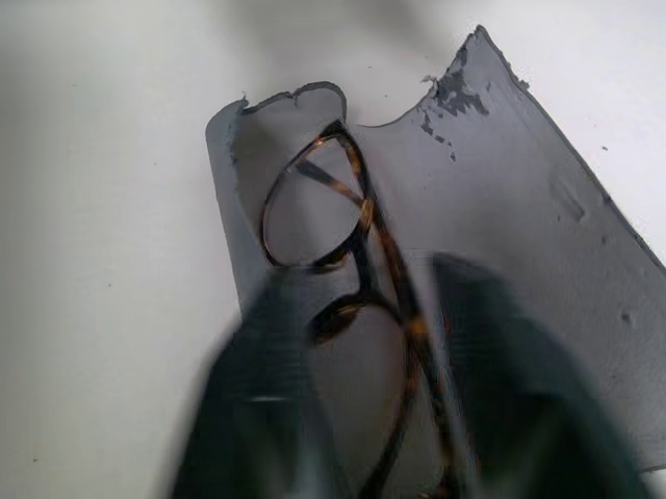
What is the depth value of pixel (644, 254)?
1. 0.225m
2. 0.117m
2. 0.117m
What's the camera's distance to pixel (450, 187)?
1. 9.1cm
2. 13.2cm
2. 13.2cm
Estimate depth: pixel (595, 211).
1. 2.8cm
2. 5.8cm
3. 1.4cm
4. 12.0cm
4. 12.0cm
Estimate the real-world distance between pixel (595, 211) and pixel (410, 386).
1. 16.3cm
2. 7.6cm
2. 7.6cm
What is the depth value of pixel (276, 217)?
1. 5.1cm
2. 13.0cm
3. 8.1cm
2. 13.0cm
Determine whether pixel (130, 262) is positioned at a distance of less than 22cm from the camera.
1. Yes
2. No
1. Yes
